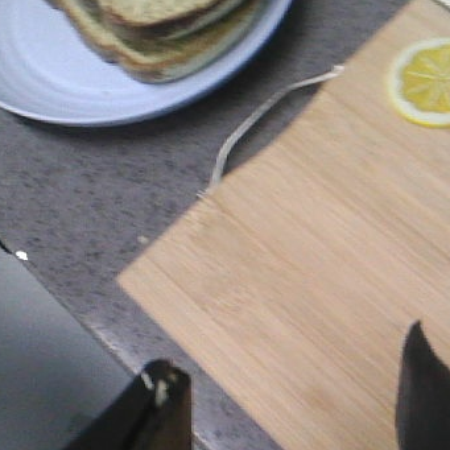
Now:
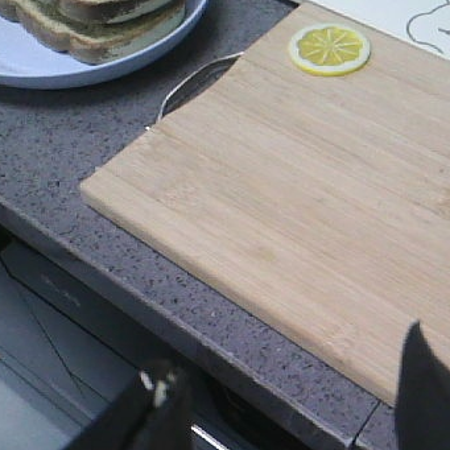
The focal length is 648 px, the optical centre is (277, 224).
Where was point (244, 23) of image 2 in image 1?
[337, 14]
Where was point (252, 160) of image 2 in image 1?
[321, 256]
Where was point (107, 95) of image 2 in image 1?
[159, 125]
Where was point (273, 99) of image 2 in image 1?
[355, 161]
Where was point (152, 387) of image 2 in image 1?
on the gripper
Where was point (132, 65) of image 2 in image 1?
[186, 99]
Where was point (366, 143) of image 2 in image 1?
out of view
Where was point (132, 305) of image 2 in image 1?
hidden
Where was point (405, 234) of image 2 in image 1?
out of view
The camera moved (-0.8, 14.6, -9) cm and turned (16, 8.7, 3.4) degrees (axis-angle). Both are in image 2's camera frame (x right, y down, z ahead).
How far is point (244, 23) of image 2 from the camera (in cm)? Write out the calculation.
Same point in image 1: (337, 14)
Lens distortion: small
Corrected for the turn = (337, 14) rotated by (-16, -8.7, -3.4) degrees = (231, 202)
Parallax in y = 202 - 23 = 179 px
Pixels from centre = 202 - 224 = -22 px
Depth = (focal length * move down - pixels from centre * move ahead) / parallax = (648 * 14.6 - (-22) * (-9)) / 179 = (9460.8 - 198) / 179 = 9262.8 / 179 = 51.7 cm
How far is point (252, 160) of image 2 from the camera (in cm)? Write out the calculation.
Same point in image 1: (321, 256)
Lens distortion: small
Corrected for the turn = (321, 256) rotated by (-16, -8.7, -3.4) degrees = (229, 445)
Parallax in y = 445 - 160 = 285 px
Pixels from centre = 445 - 224 = 221 px
Depth = (focal length * move down - pixels from centre * move ahead) / parallax = (648 * 14.6 - 221 * (-9)) / 285 = (9460.8 - (-1989)) / 285 = 11449.8 / 285 = 40.2 cm
